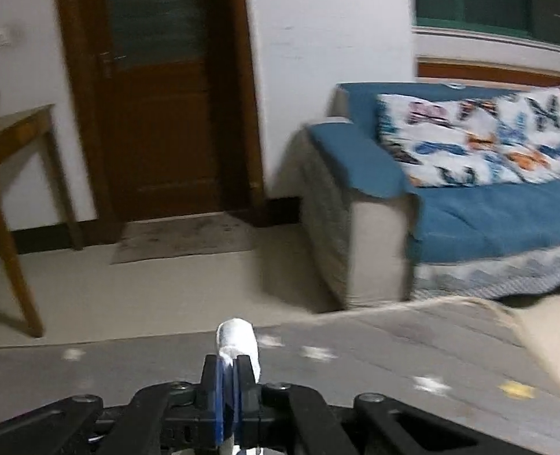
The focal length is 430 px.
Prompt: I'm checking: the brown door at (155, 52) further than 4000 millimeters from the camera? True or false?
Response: False.

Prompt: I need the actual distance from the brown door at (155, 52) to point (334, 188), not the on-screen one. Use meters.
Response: 1.25 meters.

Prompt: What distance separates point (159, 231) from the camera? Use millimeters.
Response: 2174 millimeters.

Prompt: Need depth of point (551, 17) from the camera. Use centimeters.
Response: 246 centimeters.

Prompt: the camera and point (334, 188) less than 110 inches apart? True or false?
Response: True.

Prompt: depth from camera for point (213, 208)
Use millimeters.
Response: 2329 millimeters.

